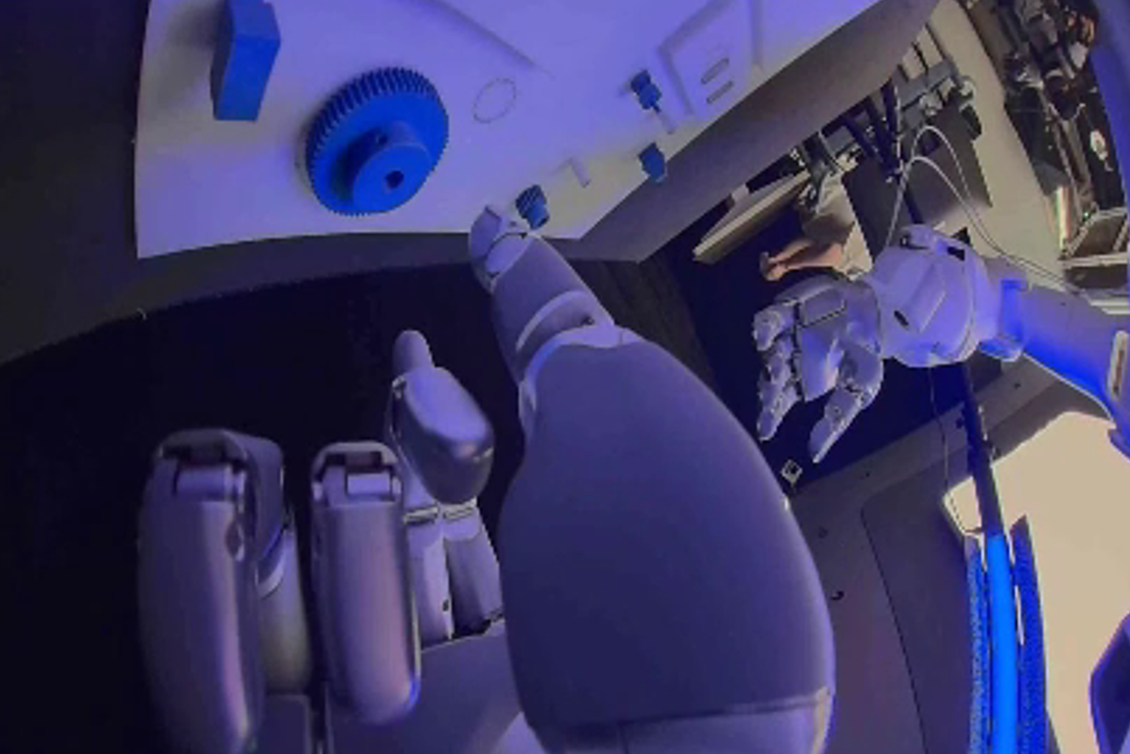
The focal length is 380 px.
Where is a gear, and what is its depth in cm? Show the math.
Pixel: (379, 141)
Opposite edges: (375, 71), (375, 214)
Span in the image = 214 - 71 = 143 px
Real span ≈ 4.7 cm
Distance from the camera = focal length × real span / span in the image = 380 × 4.7 / 143 = 12.5 cm
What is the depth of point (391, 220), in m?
0.194
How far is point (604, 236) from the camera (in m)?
0.451
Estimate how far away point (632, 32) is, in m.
0.151
